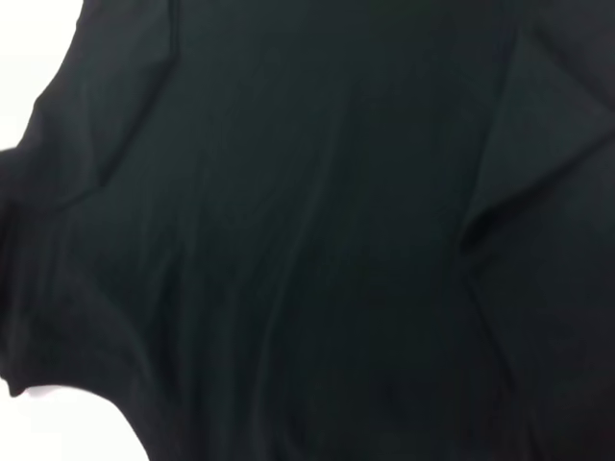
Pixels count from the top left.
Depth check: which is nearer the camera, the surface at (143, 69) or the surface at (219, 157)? The surface at (219, 157).
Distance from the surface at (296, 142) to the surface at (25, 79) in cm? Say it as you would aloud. Thirty-five centimetres.
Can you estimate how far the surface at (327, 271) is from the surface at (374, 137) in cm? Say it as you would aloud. Seven centimetres.
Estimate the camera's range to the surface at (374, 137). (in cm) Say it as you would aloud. Twenty-nine centimetres.
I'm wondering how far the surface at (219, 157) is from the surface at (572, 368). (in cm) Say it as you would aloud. Twenty-three centimetres.
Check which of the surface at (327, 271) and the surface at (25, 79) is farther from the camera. The surface at (25, 79).
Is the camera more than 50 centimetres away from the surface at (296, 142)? No.
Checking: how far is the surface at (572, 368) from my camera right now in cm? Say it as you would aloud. Twenty-one centimetres.
